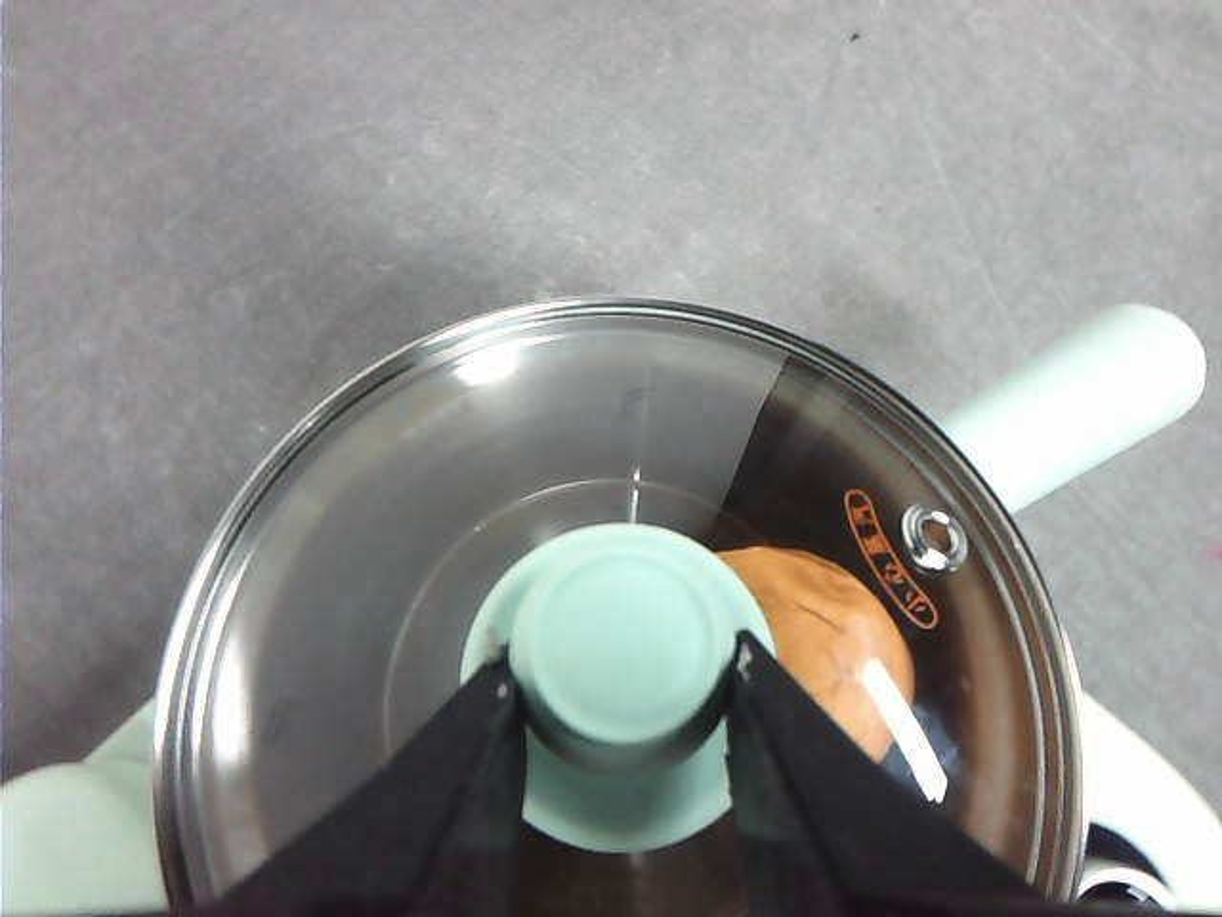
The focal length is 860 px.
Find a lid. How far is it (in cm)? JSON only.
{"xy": [531, 425], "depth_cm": 18.1}
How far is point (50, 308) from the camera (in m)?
0.338
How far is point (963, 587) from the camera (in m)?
0.166
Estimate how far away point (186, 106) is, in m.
0.368
